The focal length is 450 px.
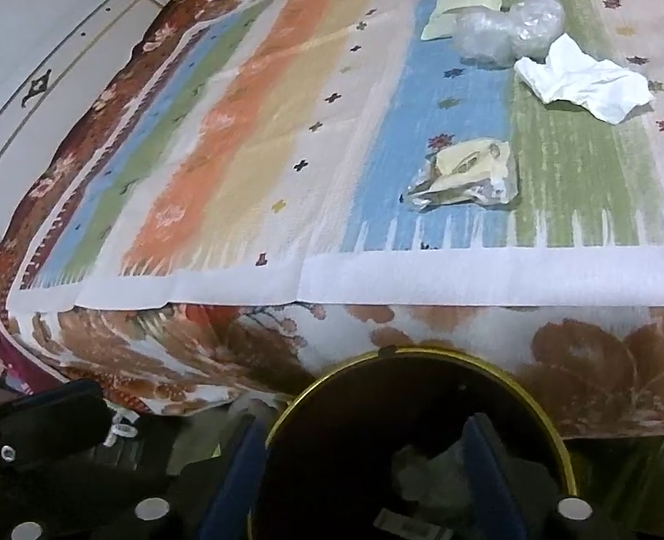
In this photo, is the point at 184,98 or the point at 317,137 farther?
the point at 184,98

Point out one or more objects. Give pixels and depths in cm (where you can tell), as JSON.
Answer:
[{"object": "pale yellow paper", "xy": [459, 10]}, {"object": "crumpled white paper", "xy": [583, 83], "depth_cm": 29.4}, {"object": "yellowish label", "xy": [466, 174], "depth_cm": 27.5}]

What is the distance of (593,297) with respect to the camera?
0.23 meters

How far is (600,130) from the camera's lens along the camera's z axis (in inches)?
11.48

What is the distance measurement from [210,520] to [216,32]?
1124mm

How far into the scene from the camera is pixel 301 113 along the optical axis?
50.4 cm

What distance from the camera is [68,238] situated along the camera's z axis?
669 mm

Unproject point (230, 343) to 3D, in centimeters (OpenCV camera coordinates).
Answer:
(-9.4, 6.6, 40.2)

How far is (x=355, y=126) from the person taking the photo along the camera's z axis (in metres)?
0.43

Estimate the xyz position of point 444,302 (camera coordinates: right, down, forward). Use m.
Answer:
(0.073, 0.021, 0.285)

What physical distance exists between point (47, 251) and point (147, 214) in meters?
0.31

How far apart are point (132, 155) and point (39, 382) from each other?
18.62 inches

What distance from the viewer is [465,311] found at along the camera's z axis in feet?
0.92

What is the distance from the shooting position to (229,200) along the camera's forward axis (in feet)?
1.52

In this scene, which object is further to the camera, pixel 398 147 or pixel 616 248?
pixel 398 147

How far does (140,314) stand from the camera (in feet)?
1.51

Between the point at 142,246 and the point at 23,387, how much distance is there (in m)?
0.55

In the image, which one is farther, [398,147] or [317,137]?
[317,137]
